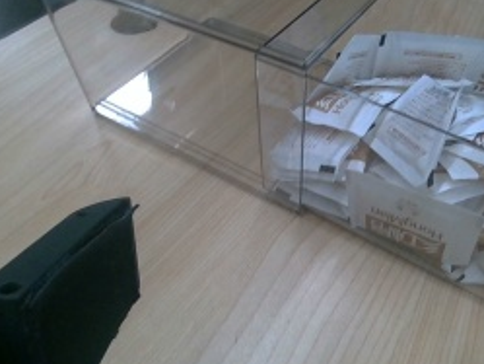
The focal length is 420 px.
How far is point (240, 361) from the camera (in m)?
0.208
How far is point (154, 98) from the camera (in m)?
0.264
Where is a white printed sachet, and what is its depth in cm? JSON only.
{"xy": [434, 226], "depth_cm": 20.9}
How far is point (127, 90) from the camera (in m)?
0.274
